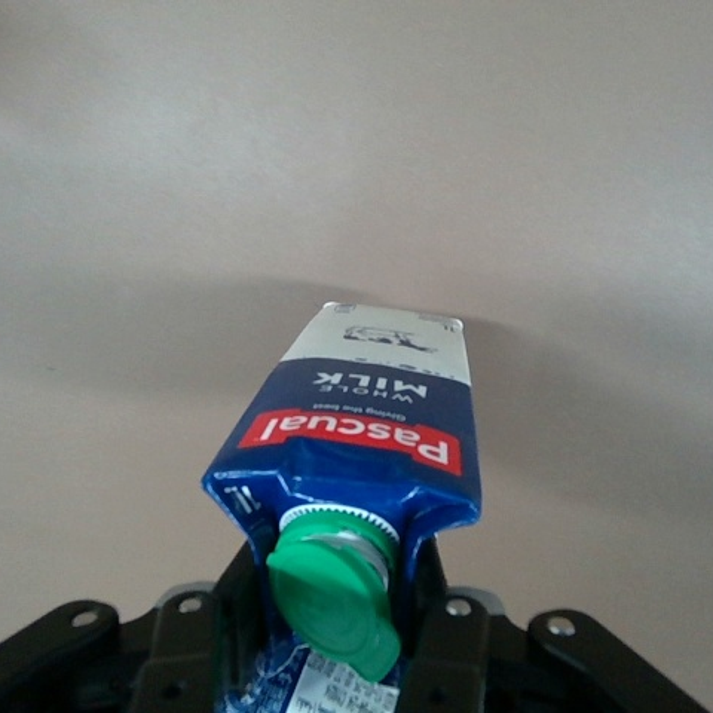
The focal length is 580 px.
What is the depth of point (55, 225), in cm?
39.7
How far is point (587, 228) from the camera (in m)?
0.375
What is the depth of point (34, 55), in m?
0.373
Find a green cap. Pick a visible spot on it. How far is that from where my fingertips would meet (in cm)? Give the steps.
Where the fingertips would meet: at (341, 580), depth ≈ 16.4 cm
Green cap: at (331, 563), depth ≈ 11.8 cm
Forward = object depth − fingertip depth = 11.8 − 16.4 = -4.6 cm
Right of the fingertips ≈ 0.1 cm
Down from the fingertips ≈ -2.1 cm
Distance = √(forward² + right² + down²) = √((-4.6)² + 0.1² + (-2.1)²) = 5.1 cm
